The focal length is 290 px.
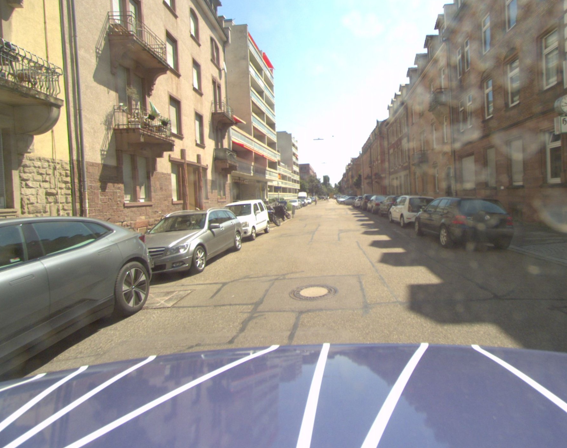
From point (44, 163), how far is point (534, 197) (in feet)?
54.8

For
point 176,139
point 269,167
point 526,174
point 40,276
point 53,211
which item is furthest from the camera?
point 269,167

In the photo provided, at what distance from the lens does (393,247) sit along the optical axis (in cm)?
838

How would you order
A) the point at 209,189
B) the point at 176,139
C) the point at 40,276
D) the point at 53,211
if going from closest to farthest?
the point at 40,276 < the point at 53,211 < the point at 176,139 < the point at 209,189

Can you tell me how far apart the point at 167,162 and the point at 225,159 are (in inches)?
263

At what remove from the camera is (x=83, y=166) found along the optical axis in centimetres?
1058

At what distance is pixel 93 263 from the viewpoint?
4.13m

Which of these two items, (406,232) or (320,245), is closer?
(320,245)

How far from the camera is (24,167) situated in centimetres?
866

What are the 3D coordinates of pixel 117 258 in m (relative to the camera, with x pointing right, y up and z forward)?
(-2.25, -0.45, 4.52)

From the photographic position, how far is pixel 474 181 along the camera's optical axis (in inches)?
601

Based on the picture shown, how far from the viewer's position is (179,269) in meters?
6.48

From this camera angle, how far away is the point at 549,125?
29.4 feet

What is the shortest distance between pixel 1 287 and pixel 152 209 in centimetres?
1169

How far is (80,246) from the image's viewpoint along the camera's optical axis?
4.20 m

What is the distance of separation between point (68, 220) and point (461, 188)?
1922cm

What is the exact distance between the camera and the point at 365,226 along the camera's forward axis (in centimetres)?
1403

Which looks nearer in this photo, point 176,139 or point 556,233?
point 556,233

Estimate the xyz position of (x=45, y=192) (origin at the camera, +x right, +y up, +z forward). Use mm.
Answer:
(-6571, 960, 9290)

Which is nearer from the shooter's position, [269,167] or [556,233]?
[556,233]

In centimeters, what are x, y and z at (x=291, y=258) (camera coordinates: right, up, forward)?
(31, -92, 805)

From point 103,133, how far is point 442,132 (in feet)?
64.8

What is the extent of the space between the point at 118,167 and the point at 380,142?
4315cm
